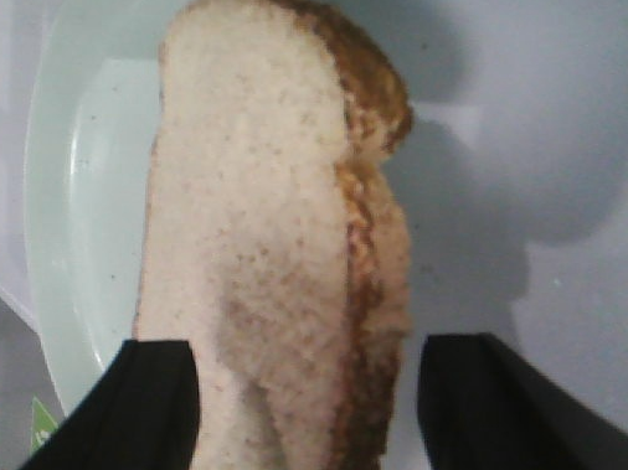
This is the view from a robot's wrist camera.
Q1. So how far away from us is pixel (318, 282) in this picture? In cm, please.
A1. approx. 10.9 cm

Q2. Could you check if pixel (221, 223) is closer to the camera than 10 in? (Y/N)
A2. Y

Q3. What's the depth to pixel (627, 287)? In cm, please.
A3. approx. 11.3 cm

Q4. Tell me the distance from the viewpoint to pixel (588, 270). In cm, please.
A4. approx. 11.7 cm

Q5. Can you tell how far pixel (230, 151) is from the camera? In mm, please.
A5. approx. 133 mm

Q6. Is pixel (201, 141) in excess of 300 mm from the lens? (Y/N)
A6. N

